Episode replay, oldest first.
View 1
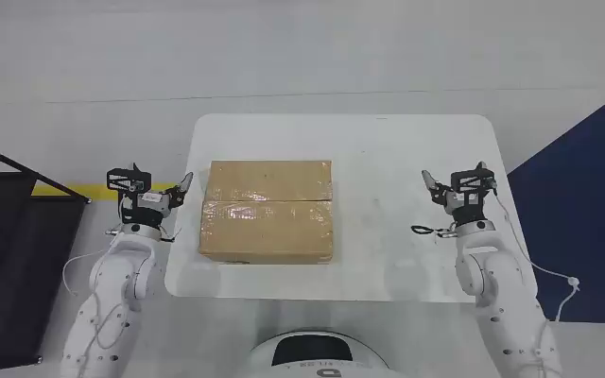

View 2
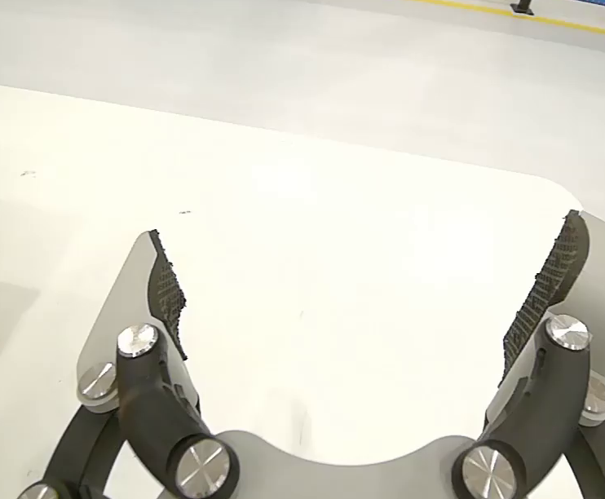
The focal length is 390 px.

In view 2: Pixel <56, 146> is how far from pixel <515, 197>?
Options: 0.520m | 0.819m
0.520m
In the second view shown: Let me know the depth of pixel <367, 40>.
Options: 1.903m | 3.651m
1.903m
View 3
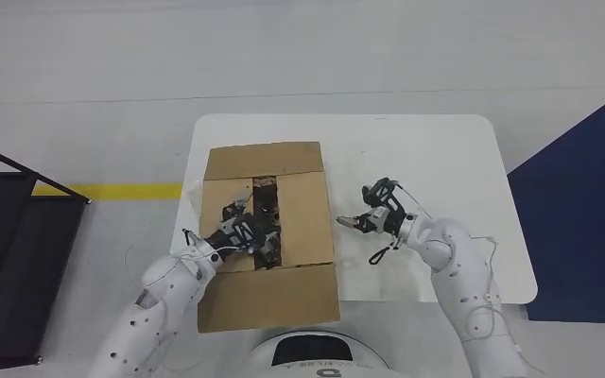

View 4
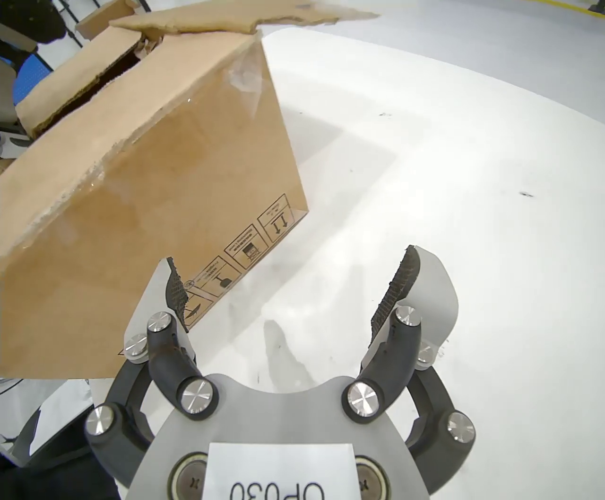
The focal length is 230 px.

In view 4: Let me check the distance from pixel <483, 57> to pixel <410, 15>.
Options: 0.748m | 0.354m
0.748m
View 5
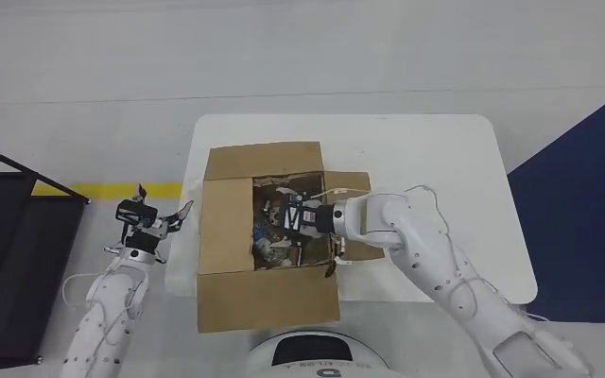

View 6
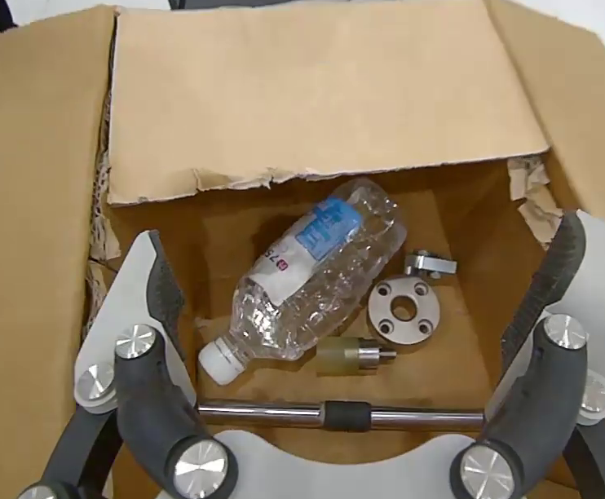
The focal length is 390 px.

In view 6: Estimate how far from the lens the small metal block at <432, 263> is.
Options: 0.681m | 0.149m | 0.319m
0.319m
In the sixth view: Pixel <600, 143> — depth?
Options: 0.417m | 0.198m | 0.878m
0.198m
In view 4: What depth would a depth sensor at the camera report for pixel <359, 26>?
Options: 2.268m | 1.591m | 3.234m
1.591m
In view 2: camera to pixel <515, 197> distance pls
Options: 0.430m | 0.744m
0.430m
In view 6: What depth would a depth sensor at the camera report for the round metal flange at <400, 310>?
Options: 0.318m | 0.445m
0.318m
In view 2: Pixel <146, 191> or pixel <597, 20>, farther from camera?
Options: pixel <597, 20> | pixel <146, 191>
pixel <597, 20>
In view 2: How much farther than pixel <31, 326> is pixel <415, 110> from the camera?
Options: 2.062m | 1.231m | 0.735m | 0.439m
1.231m
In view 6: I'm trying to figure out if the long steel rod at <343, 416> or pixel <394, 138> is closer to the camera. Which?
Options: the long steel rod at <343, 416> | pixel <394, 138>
pixel <394, 138>
